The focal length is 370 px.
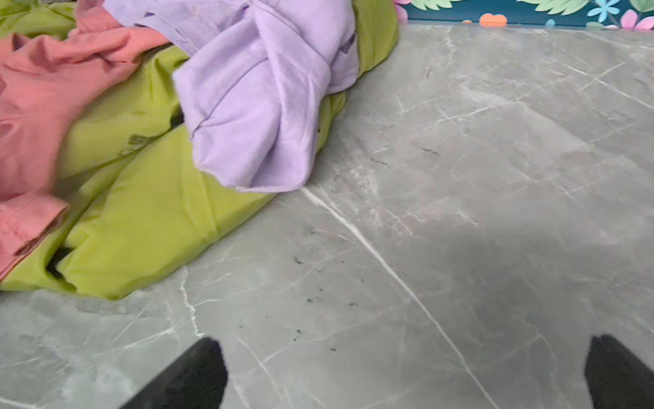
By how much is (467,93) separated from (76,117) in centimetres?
30.3

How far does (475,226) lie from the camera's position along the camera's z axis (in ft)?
0.853

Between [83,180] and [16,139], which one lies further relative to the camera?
[83,180]

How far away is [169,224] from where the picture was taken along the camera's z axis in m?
0.271

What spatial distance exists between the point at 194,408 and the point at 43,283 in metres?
0.220

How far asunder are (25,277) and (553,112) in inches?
15.68

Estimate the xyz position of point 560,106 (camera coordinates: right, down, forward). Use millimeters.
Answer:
(213, -83, 296)

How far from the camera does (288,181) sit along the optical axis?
0.909 feet

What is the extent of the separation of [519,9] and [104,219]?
43.6cm

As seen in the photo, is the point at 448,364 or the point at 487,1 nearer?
the point at 448,364

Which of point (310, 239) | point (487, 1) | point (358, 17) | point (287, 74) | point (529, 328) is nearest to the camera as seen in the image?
point (529, 328)

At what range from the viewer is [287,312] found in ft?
0.867

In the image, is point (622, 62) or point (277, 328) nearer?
point (277, 328)

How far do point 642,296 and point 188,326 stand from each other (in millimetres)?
291

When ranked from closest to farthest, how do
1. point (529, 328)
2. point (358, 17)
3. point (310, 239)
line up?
point (529, 328), point (310, 239), point (358, 17)

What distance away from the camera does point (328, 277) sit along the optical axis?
26.9 cm

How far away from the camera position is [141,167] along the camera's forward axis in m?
0.284

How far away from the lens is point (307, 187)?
31.0 cm

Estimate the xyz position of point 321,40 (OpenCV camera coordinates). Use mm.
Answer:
(-3, -117, 272)

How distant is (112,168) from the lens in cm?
30.8

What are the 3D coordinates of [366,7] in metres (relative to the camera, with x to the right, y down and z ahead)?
(0.039, -0.180, 0.339)

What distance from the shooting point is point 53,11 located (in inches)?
15.27

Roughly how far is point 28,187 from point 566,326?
34.9cm
